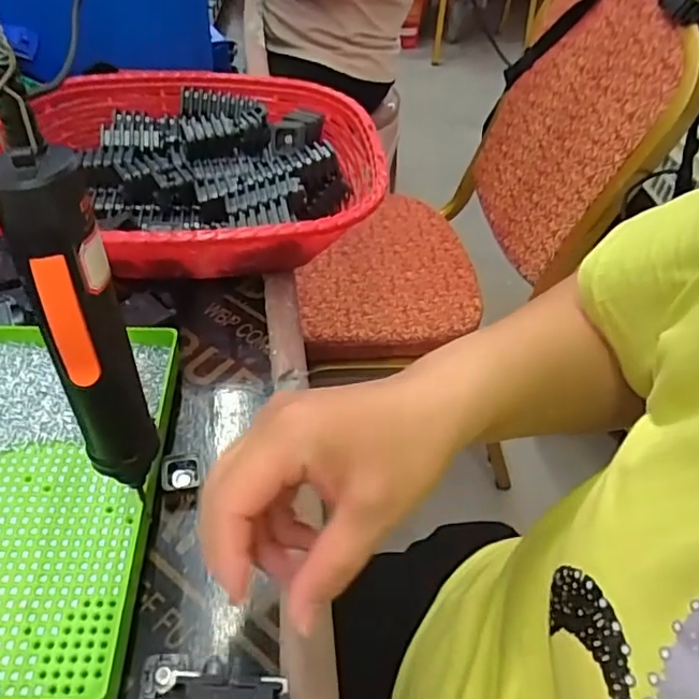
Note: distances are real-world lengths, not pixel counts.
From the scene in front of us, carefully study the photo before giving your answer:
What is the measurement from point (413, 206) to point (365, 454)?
0.897 metres

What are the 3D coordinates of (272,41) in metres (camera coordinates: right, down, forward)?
(-0.154, -0.611, 1.154)

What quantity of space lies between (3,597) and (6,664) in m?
0.037

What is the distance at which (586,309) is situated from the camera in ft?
1.158

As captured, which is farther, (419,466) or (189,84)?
(189,84)

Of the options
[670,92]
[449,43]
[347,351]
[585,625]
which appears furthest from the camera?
[449,43]

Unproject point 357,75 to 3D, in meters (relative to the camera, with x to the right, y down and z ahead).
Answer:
(0.014, -0.542, 1.162)

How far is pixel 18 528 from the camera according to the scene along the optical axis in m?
0.369

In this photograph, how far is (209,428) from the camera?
1.444 feet

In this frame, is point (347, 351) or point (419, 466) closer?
point (419, 466)

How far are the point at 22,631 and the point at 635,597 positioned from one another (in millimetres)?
307

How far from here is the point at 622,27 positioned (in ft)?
2.476

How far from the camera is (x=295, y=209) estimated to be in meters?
0.514

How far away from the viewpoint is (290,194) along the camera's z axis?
0.500m

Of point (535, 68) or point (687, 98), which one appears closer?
point (687, 98)

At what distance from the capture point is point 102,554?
0.363 meters

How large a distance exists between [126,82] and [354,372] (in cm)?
50.5

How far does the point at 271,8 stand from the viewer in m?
1.157

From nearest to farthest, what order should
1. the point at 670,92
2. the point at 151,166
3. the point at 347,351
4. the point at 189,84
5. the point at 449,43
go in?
the point at 151,166
the point at 189,84
the point at 670,92
the point at 347,351
the point at 449,43

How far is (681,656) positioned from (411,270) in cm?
81.6

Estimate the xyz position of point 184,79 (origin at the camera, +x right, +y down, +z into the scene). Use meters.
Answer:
(-0.173, -0.282, 0.606)

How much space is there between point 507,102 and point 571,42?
0.152 m

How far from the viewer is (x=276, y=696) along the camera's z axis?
0.303 m
